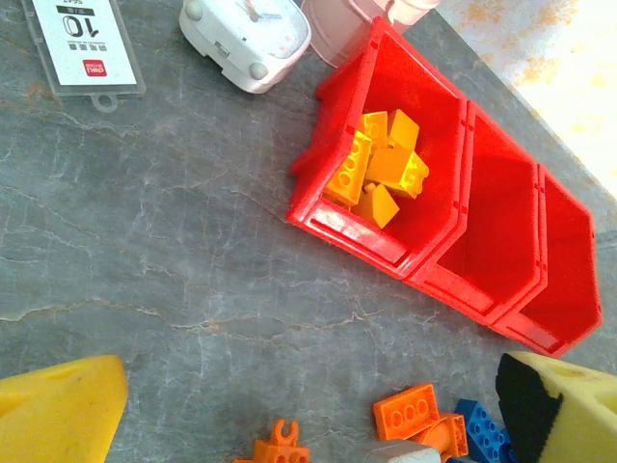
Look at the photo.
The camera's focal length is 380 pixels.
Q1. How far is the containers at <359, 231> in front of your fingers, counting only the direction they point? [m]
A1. 0.196 m

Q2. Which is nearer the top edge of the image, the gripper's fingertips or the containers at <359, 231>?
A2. the containers at <359, 231>

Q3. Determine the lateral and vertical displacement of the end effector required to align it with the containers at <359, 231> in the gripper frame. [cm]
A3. right by 3.9 cm / down by 5.6 cm

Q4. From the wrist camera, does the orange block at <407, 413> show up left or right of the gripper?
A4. right

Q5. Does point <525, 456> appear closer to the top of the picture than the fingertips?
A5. no

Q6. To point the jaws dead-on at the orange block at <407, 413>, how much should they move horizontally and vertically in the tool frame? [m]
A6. right by 0.084 m / down by 0.205 m

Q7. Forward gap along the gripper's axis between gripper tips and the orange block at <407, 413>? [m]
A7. 0.153 m

